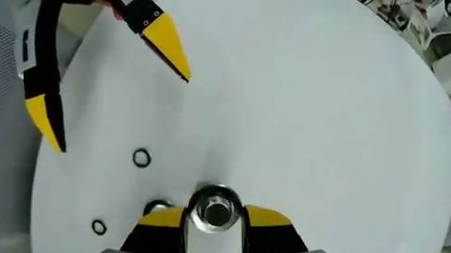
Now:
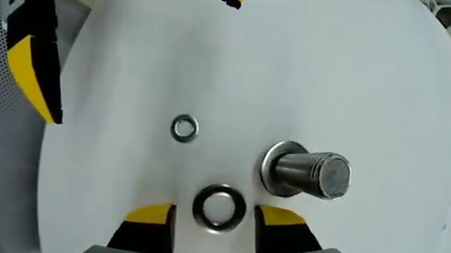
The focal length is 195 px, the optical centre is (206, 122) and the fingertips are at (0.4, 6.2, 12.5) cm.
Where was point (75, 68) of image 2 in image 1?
[69, 93]
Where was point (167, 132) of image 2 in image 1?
[131, 159]
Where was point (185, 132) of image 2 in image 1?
[142, 161]
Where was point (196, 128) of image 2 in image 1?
[150, 160]
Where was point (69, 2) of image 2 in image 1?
[65, 33]
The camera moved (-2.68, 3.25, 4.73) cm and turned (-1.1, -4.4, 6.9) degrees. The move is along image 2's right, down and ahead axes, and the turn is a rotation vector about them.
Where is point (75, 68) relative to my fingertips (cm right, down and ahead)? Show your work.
Same point in image 1: (69, 93)
Lens distortion: too large to triangulate
Depth: about 14.6 cm
Right of the camera: about -12.1 cm
Down from the camera: about -5.0 cm
From the fingertips = (right, down, depth) - fingertips = (-12.1, -5.0, 14.6) - (0.4, 6.2, 12.5) = (-12.5, -11.2, 2.1) cm
Between the fingers? no
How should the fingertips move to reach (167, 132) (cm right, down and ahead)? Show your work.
Same point in image 1: (131, 159)
Lens distortion: too large to triangulate
Depth: about 13.2 cm
Right of the camera = (x - centre x) * depth / focal length = (167 - 206) * 13.2 / 195 = -2.6 cm
Down from the camera = (y - centre y) * depth / focal length = (132 - 122) * 13.2 / 195 = 0.7 cm
From the fingertips = (right, down, depth) - fingertips = (-2.6, 0.7, 13.2) - (0.4, 6.2, 12.5) = (-3.0, -5.5, 0.7) cm
Between the fingers? no
